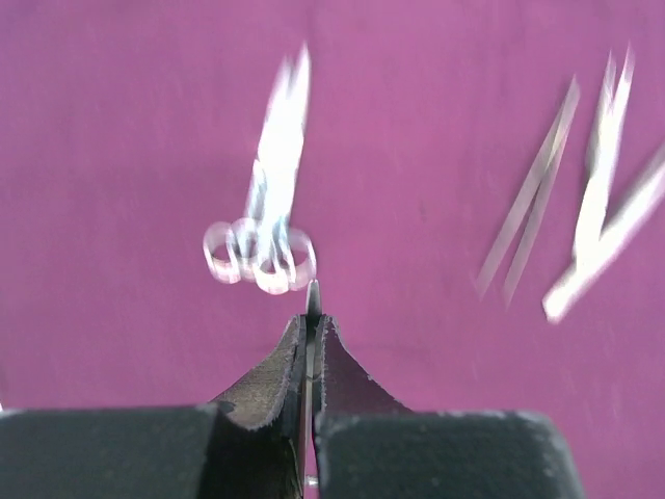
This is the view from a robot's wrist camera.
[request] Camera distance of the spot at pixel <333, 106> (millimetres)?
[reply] 241 millimetres
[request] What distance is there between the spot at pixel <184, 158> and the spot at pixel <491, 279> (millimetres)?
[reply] 207 millimetres
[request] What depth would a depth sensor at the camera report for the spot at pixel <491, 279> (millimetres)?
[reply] 254 millimetres
